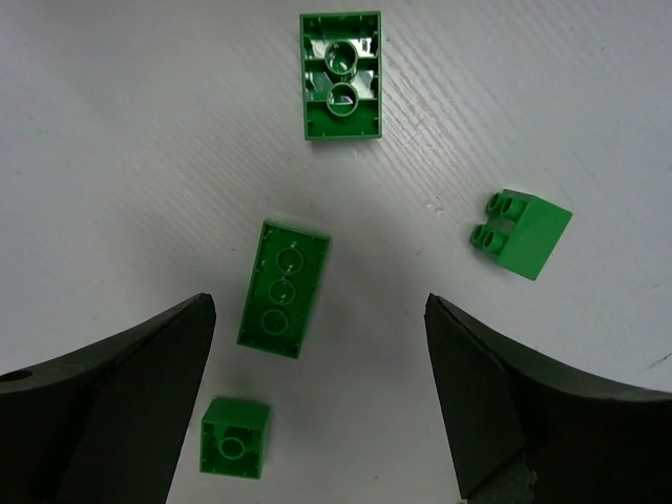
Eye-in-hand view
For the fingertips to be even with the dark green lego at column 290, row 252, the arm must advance 4.5 centimeters.
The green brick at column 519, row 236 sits 8.7 centimeters from the gripper's fingertips.
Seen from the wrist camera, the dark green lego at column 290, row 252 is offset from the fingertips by 1.6 centimeters left.
